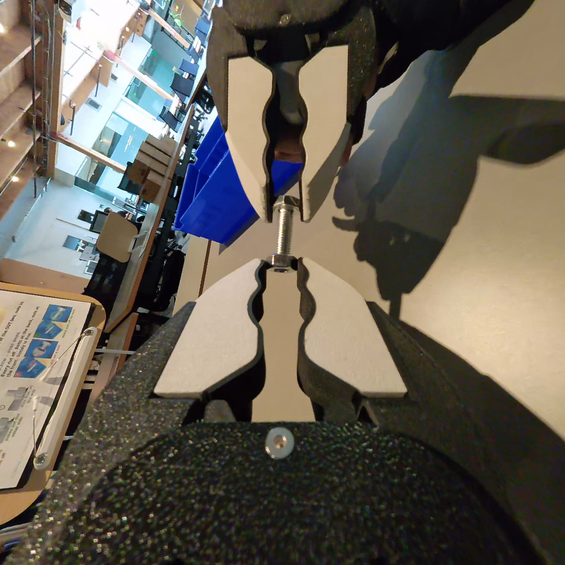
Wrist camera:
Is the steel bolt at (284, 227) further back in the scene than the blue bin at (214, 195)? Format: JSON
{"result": false}

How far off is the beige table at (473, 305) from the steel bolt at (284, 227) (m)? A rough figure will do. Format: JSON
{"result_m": 0.13}

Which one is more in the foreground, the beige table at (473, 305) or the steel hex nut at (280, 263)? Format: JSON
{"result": "steel hex nut"}

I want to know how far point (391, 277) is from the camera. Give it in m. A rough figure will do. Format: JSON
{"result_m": 0.20}

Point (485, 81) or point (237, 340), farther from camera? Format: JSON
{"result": "point (485, 81)"}

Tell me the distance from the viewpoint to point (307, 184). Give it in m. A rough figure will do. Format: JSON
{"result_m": 0.13}

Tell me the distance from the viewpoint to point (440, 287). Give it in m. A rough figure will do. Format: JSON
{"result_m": 0.17}

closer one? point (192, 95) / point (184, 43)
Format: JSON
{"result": "point (192, 95)"}

